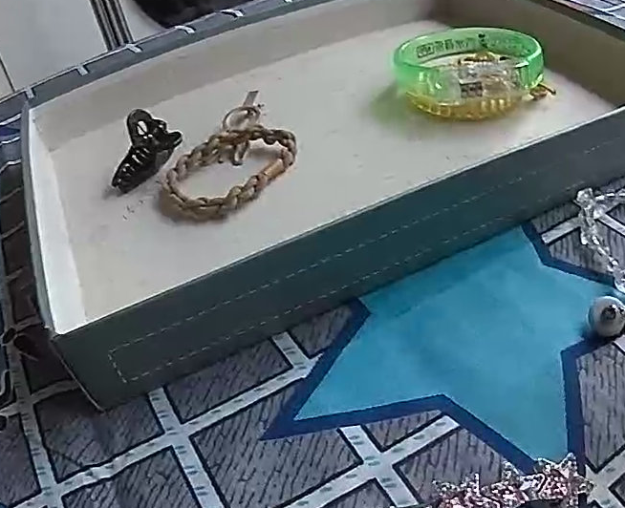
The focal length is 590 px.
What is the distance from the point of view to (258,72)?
13.42 inches

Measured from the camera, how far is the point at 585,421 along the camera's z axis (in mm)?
146

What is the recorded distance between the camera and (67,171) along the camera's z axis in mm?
292

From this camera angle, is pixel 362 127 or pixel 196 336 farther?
pixel 362 127

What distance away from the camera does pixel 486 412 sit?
0.504 feet

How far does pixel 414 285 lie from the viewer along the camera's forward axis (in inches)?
7.63

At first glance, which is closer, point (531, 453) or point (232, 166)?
point (531, 453)

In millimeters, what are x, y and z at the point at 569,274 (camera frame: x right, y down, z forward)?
(88, 5, 188)

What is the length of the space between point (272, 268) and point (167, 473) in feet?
0.213

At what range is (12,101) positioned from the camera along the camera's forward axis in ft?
1.295

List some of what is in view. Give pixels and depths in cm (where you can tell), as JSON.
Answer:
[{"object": "clear green bangle", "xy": [469, 73]}, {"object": "star hair clip", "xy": [464, 507], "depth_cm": 13.2}, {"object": "braided rope bracelet", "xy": [226, 173]}]

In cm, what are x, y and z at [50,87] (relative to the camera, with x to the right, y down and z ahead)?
(-19.2, -13.0, 40.0)

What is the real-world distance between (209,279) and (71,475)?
0.237 ft

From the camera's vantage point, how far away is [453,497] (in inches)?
5.30

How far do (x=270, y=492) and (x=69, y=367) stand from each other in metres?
0.067

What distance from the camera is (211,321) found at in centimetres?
16.9

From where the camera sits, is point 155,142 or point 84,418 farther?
point 155,142

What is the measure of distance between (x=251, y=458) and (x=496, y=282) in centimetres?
9.8
